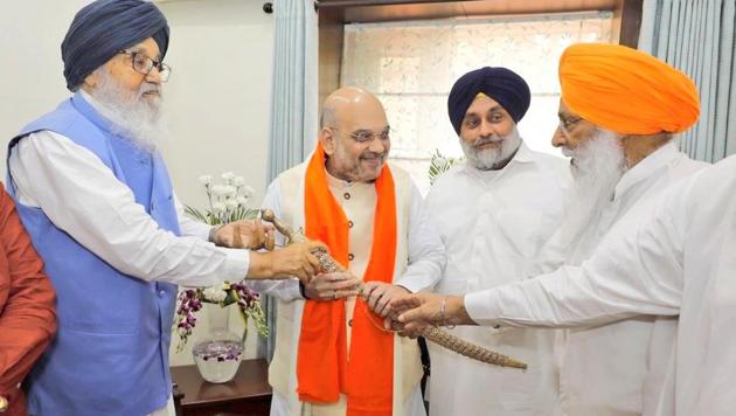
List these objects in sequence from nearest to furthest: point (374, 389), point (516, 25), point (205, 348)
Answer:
point (374, 389)
point (205, 348)
point (516, 25)

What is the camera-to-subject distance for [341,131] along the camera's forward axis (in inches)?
81.3

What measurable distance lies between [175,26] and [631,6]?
9.67ft

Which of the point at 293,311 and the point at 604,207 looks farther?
the point at 293,311

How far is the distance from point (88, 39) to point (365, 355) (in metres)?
1.37

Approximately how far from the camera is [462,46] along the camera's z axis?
12.7 ft

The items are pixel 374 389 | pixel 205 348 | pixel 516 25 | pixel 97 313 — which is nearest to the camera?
pixel 97 313

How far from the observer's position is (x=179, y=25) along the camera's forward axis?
3904mm

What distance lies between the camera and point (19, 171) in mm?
1515

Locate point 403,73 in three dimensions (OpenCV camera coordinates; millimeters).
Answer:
(256, -970, 3990)

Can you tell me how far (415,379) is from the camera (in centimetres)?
216

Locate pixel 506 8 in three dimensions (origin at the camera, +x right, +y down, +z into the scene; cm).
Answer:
(90, -130, 362)

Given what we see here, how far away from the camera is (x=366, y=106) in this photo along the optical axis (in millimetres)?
2055

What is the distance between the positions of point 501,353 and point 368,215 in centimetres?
76

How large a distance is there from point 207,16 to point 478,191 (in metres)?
2.50

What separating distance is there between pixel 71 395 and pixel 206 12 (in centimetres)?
298

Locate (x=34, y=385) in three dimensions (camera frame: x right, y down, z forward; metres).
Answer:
(-0.94, 0.50, 1.57)

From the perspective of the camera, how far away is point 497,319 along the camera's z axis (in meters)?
1.72

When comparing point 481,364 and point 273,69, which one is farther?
point 273,69

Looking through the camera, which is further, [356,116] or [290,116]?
[290,116]

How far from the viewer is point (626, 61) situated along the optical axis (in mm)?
1613

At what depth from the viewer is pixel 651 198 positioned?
4.97 feet

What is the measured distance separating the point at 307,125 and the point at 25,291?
229 cm
